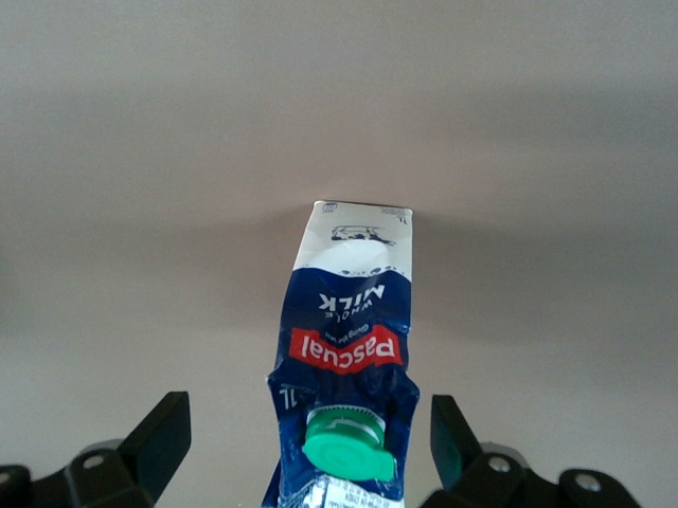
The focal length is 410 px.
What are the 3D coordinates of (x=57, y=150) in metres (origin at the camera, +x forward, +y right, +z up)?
(0.315, -0.220, 0.081)

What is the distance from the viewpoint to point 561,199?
11.62 inches

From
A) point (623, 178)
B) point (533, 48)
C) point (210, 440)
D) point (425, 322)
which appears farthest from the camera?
point (210, 440)

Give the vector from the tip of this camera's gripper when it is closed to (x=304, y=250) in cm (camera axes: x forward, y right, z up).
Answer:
(7.9, -1.1, 6.3)

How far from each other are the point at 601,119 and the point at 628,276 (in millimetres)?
131

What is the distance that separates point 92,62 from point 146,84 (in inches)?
1.51

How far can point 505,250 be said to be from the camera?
31.9cm

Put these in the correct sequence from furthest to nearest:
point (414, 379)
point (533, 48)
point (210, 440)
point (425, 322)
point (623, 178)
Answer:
point (210, 440) → point (414, 379) → point (425, 322) → point (623, 178) → point (533, 48)

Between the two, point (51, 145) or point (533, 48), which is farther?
point (51, 145)

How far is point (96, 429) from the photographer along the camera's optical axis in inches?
18.91

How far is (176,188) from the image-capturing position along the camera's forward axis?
1.051 ft

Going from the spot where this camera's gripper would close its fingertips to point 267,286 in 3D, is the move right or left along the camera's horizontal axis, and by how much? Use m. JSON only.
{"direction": "left", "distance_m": 0.053}

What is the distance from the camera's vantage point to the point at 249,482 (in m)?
0.503

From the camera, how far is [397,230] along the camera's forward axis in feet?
0.878

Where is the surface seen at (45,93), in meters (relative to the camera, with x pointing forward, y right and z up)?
(0.294, -0.215, 0.117)

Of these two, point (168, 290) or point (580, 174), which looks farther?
point (168, 290)

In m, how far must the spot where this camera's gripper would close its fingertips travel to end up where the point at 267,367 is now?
0.254

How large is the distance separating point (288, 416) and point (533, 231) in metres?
0.237

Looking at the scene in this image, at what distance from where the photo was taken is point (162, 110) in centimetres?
29.2

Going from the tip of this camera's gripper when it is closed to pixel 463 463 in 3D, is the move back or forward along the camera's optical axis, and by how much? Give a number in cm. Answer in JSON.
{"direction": "back", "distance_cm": 5.0}

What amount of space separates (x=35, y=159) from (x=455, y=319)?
36.6 cm

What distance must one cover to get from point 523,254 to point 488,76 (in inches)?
5.38

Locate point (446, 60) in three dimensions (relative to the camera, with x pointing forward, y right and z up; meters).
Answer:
(0.259, 0.067, 0.124)

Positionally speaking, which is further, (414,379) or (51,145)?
(414,379)

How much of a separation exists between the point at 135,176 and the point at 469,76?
25.6 centimetres

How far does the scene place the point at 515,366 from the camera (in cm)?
37.4

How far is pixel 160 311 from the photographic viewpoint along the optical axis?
38.3 cm
